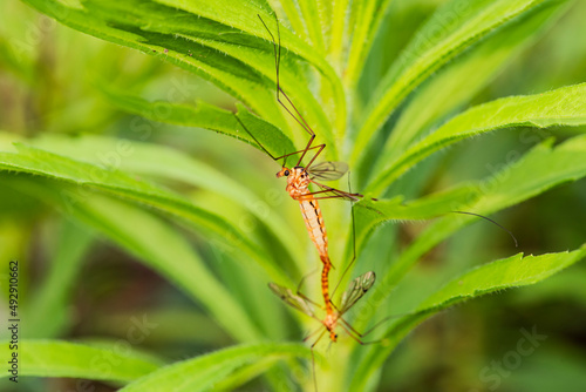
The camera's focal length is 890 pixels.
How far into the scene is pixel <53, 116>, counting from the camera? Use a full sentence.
Relative to the camera, pixel <53, 116> sits at a depth of 21.2 cm.
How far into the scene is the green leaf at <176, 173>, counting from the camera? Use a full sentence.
Relative to the camera, the green leaf at <176, 173> sits at a depth of 16.5 cm.
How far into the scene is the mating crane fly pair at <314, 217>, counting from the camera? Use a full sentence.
Relative to the camera, the mating crane fly pair at <314, 217> sits at a depth of 13.9 cm.
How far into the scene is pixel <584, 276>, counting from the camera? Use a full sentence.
Relative to the camera, pixel <584, 276> sits at a depth of 19.3 cm.
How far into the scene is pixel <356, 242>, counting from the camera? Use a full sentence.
Relative to the camera, pixel <356, 242> sits at a depth of 13.6 cm.
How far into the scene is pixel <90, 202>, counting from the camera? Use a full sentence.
Relative to the camera, pixel <90, 202> sits at a depth of 17.1 cm.
